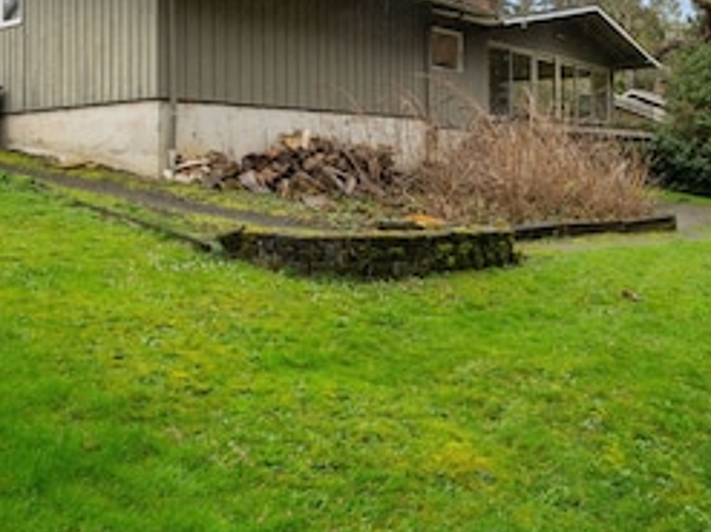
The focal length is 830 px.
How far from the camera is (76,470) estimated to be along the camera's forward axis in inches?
135

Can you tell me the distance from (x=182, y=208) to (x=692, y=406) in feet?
20.4

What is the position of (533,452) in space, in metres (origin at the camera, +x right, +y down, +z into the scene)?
(0.87, 0.87, 3.99)

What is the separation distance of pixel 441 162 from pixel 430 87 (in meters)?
5.94

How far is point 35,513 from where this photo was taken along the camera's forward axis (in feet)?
10.4

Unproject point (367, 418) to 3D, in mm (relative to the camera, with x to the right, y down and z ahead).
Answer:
(95, 700, 4135)

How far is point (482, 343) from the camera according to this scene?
5385mm

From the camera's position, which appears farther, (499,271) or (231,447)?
(499,271)

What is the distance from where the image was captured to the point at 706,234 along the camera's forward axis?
1121 cm

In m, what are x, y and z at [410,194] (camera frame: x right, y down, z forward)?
(0.82, -1.03, 11.39)

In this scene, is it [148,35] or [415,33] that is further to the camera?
[415,33]

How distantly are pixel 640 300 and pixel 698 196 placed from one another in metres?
13.2

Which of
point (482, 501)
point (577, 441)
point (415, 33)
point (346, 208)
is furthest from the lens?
point (415, 33)

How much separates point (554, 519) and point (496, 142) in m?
7.81

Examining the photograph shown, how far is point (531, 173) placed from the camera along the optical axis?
409 inches

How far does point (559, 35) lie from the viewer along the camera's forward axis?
19930 millimetres

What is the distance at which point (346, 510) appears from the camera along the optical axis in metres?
3.36

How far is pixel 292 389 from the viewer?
436cm

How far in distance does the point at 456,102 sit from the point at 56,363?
13.9m

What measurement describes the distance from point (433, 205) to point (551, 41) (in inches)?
443

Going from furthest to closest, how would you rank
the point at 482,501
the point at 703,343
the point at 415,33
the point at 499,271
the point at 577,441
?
the point at 415,33
the point at 499,271
the point at 703,343
the point at 577,441
the point at 482,501

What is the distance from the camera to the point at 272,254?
22.6 feet

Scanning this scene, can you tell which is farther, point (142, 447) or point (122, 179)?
point (122, 179)
